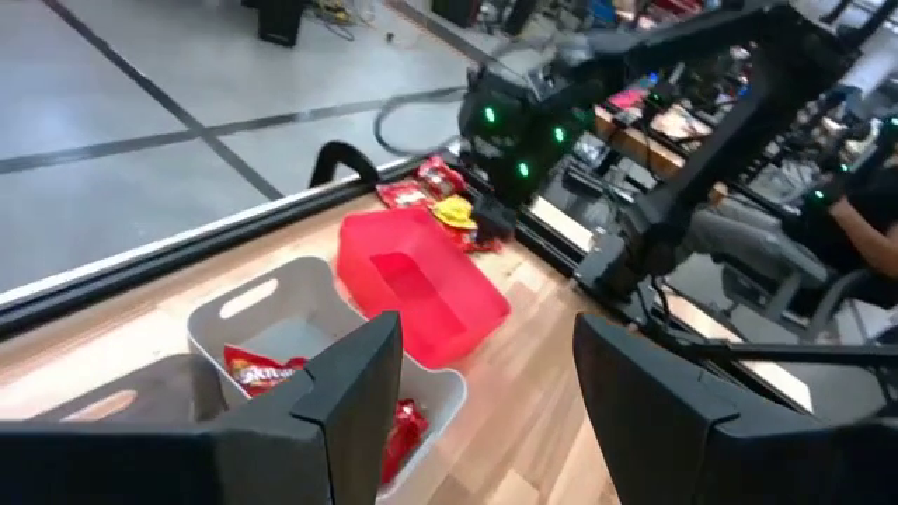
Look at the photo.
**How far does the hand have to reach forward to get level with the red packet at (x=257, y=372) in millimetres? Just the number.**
223

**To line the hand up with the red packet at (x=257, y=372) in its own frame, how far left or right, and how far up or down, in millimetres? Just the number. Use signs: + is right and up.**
[-172, -163]

